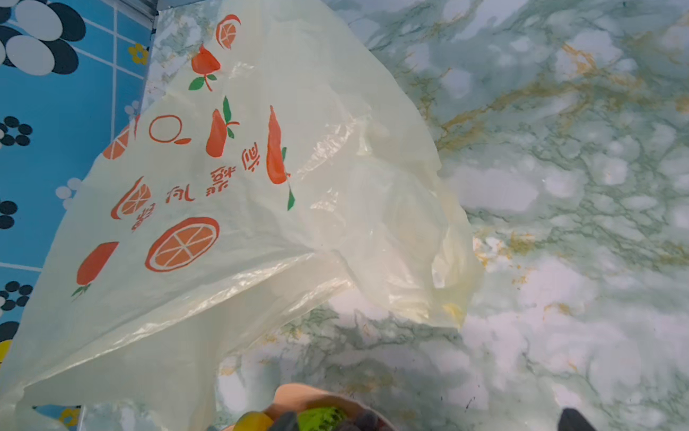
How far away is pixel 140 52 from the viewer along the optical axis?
0.709 meters

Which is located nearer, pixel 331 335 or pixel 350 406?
pixel 350 406

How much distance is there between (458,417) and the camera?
289mm

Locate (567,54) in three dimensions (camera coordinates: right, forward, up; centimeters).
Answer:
(19.3, 27.9, 13.2)

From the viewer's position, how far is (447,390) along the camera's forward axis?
298 mm

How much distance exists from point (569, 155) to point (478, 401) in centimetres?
21.1

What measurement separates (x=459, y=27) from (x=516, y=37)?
0.060 meters

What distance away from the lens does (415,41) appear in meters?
0.369

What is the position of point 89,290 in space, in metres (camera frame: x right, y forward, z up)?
(-0.166, 0.286, -0.048)

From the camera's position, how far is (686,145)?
0.719 ft

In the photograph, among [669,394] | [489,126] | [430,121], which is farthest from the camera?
[430,121]

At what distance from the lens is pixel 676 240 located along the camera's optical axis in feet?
0.705

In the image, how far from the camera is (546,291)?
26.2 centimetres

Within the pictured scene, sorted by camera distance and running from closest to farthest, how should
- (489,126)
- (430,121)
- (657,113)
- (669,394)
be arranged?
(669,394) → (657,113) → (489,126) → (430,121)

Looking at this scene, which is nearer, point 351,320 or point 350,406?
point 350,406

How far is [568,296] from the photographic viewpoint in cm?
25.2

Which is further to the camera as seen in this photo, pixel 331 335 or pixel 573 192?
pixel 331 335

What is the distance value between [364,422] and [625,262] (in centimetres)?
22.5

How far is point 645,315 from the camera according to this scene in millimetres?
220

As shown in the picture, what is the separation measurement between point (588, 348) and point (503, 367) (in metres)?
0.069

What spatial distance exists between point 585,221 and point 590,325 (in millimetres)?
78

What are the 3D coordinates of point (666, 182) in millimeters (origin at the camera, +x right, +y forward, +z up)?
(243, 223, 24)

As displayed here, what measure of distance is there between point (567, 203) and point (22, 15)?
726 millimetres
